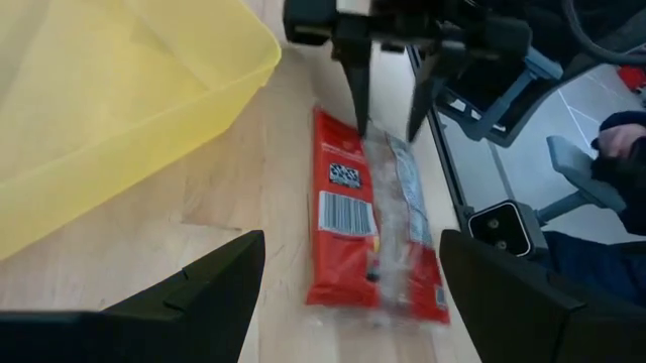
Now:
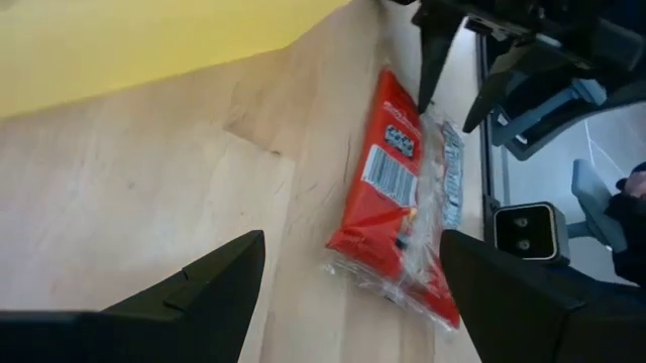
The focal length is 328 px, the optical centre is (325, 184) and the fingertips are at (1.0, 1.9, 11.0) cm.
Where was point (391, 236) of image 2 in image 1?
[361, 273]
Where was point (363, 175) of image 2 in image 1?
[320, 225]
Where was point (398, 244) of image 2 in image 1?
[370, 278]
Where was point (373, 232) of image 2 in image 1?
[344, 276]
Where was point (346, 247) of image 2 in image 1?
[324, 298]
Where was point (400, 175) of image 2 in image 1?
[354, 210]
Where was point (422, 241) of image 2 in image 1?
[394, 264]
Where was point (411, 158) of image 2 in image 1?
[360, 188]
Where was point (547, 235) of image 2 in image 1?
[519, 232]
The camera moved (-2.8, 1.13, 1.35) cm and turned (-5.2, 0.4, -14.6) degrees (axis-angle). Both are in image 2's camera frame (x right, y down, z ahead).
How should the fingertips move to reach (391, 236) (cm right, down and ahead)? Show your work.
Same point in image 1: (361, 273)
Lens distortion: small
Without the rotation = (361, 273) rotated by (5.2, -0.4, 14.6) degrees = (339, 248)
Parallax in x = 339 - 391 = -52 px
Pixels from centre = 339 - 325 = 14 px
Depth = (focal length × move right - pixels from centre × move ahead) / parallax = (328 × (-2.8) - 14 × 1.35) / (-52) = (-918.4 - 18.9) / (-52) = -937.3 / (-52) = 18.0 cm
Right of the camera = (x - centre x) × depth / focal length = (391 - 325) × 18.0 / 328 = 3.6 cm
Down from the camera = (y - centre y) × depth / focal length = (236 - 184) × 18.0 / 328 = 2.9 cm
From the fingertips = (right, down, depth) - fingertips = (3.6, 2.9, 18.0) - (1.0, 1.9, 11.0) = (2.6, 1.0, 7.0) cm
Between the fingers? no
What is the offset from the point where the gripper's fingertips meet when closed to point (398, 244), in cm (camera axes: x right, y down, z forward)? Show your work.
Same point in image 1: (370, 278)
Lens distortion: small
Without the rotation = (370, 278) rotated by (5.2, -0.4, 14.6) degrees = (346, 255)
Parallax in x = 346 - 398 = -52 px
Pixels from centre = 346 - 325 = 21 px
Depth = (focal length × move right - pixels from centre × move ahead) / parallax = (328 × (-2.8) - 21 × 1.35) / (-52) = (-918.4 - 28.35) / (-52) = -946.75 / (-52) = 18.2 cm
Right of the camera = (x - centre x) × depth / focal length = (398 - 325) × 18.2 / 328 = 4.1 cm
Down from the camera = (y - centre y) × depth / focal length = (244 - 184) × 18.2 / 328 = 3.3 cm
From the fingertips = (right, down, depth) - fingertips = (4.1, 3.3, 18.2) - (1.0, 1.9, 11.0) = (3.1, 1.4, 7.2) cm
Between the fingers? no
